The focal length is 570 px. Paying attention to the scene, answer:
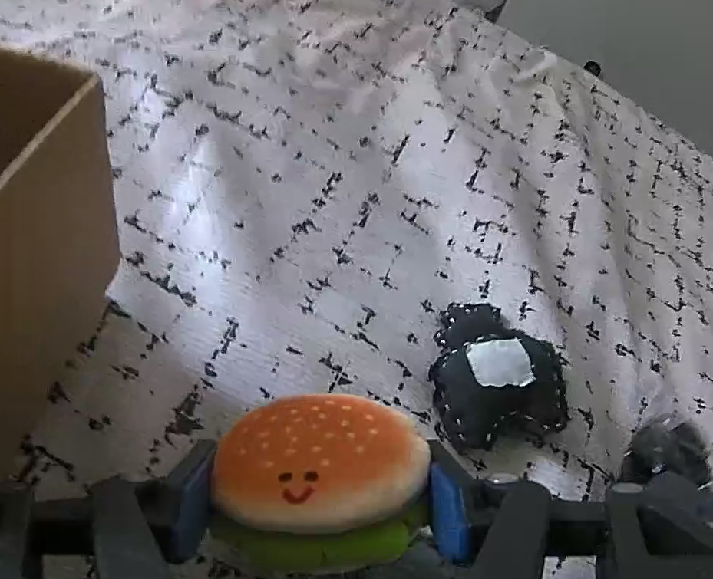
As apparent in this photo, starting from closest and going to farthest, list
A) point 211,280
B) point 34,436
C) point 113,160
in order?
point 34,436 < point 211,280 < point 113,160

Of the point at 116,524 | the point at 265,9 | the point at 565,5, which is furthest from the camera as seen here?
the point at 565,5

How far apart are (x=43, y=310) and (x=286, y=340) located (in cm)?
9.1

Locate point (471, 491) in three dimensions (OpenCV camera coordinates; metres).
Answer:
(0.023, 0.039, 0.104)

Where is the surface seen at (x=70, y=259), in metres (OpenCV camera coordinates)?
(-0.074, -0.009, 0.136)

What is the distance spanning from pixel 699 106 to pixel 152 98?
1.373m

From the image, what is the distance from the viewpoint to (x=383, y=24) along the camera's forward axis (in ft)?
1.182

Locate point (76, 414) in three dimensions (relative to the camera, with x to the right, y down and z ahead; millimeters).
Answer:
(-88, 39, 162)

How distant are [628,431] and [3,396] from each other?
0.241 metres

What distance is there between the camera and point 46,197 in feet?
0.373

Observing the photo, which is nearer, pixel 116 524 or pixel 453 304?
pixel 116 524

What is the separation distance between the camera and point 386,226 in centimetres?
25.4

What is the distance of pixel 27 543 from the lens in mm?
71

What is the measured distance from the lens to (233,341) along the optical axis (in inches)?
7.66

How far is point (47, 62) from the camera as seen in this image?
0.387ft

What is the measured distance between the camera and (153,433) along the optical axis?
16.7 cm

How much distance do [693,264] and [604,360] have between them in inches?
5.25

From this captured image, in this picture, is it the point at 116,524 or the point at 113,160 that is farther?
the point at 113,160

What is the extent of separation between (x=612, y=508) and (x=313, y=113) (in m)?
0.241

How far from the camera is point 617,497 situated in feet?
0.295

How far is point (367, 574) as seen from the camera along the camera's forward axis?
0.158m

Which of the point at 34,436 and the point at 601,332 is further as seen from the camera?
the point at 601,332

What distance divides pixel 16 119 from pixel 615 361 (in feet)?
0.855
